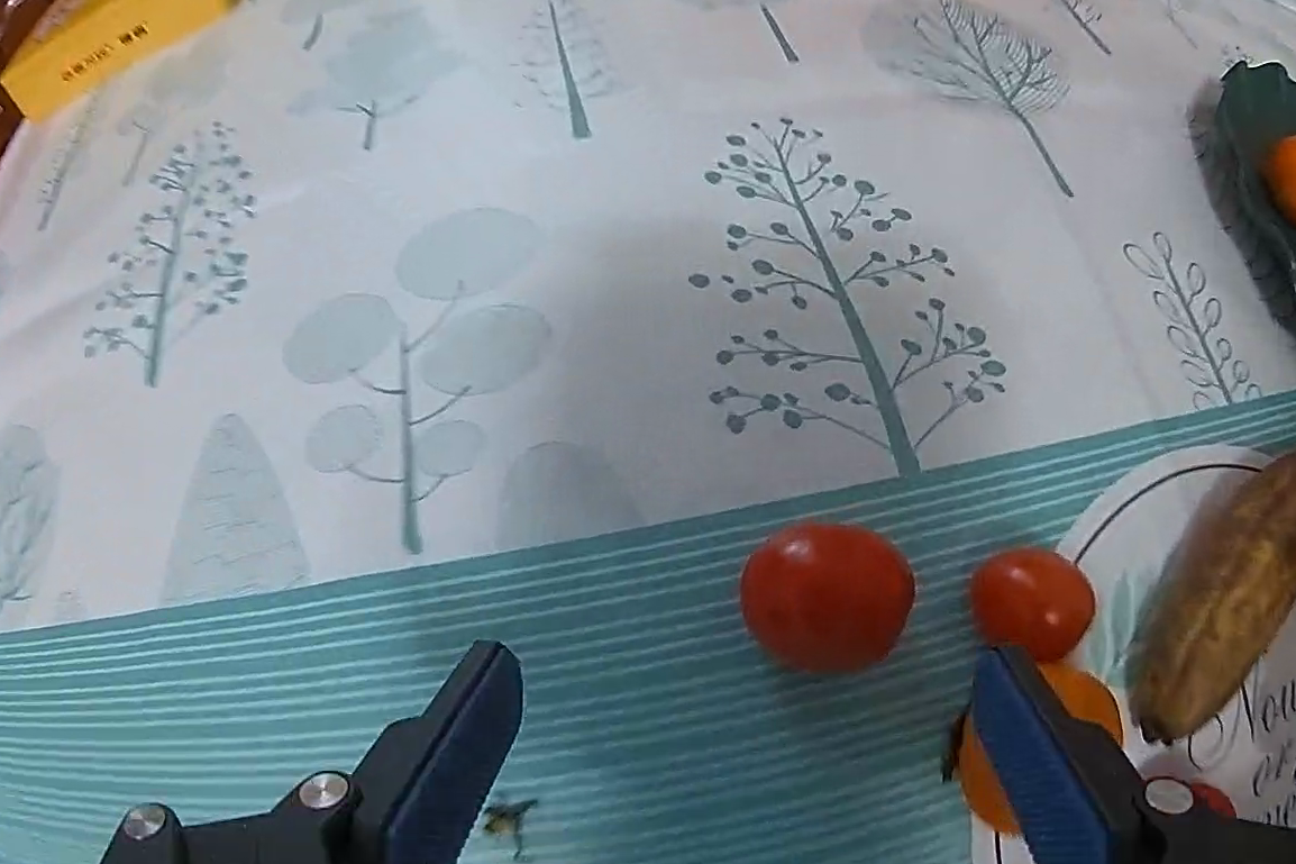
will need to grip the red tomato near (827,594), how wide is it
(Unit: cm) Number only.
3.7
How much distance separates the camera from the red tomato near (827,594)? (Unit: cm) Number only.
13.7
